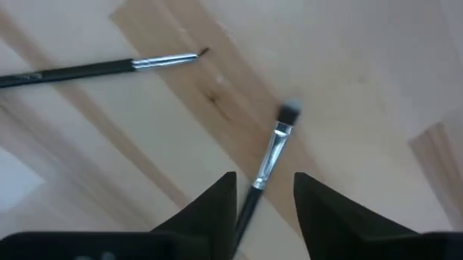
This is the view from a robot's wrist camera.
Prompt: Work out how the tool tip must move in its own frame to touch the silver-ferruled brush @ (x=273, y=149). [cm] No need to be exact.
Response: To land the fingertips on the silver-ferruled brush @ (x=273, y=149), translate the gripper 1 centimeter right, 0 centimeters up and 3 centimeters forward.

